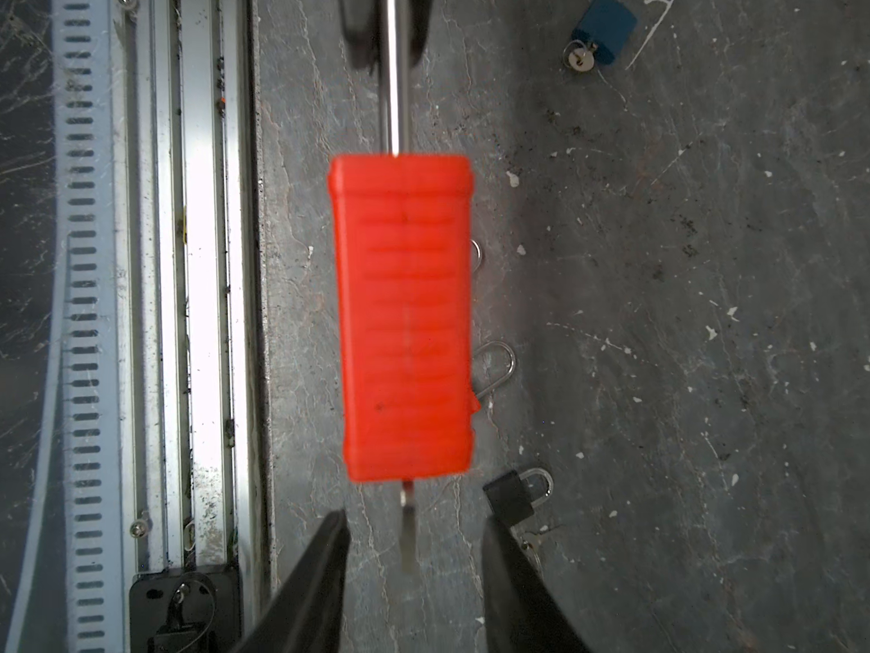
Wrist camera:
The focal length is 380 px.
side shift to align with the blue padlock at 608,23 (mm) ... right: 153
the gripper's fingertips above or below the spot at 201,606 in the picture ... above
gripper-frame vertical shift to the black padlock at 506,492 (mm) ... down: 148
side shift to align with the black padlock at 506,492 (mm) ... right: 71
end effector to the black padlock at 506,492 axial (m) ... 0.13
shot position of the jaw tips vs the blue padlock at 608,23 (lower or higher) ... lower
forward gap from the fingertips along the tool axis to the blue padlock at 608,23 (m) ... 0.29
